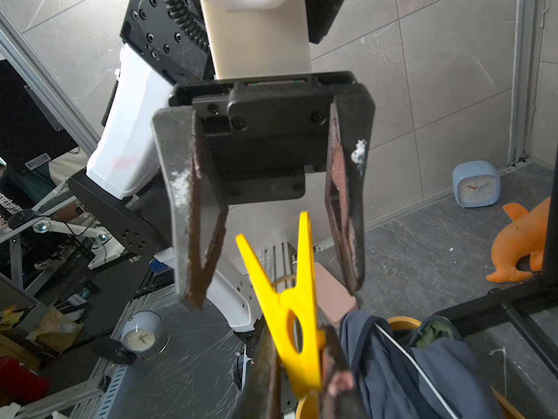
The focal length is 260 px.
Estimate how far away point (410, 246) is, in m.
0.617
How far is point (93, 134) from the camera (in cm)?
57.8
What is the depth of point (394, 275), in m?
0.575
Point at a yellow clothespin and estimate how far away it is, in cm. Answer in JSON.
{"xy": [290, 303], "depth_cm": 8.7}
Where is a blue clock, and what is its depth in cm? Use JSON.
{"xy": [475, 179], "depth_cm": 59.5}
